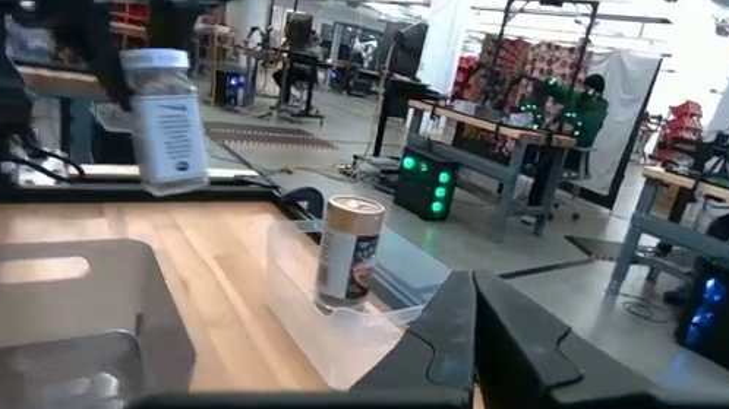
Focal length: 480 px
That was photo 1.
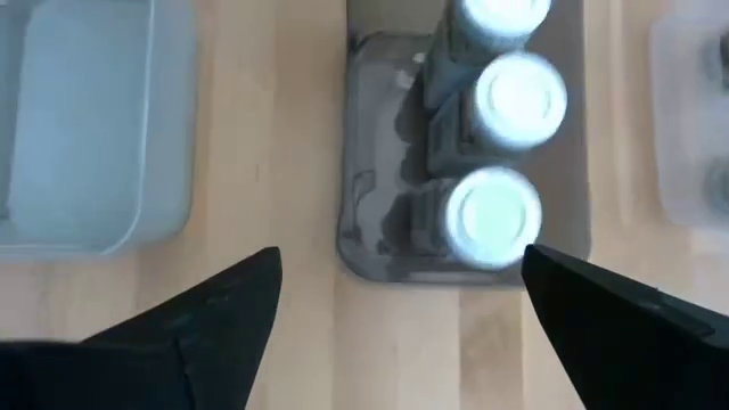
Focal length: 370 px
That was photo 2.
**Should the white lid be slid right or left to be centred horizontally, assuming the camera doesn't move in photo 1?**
right

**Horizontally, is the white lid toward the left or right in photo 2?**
right

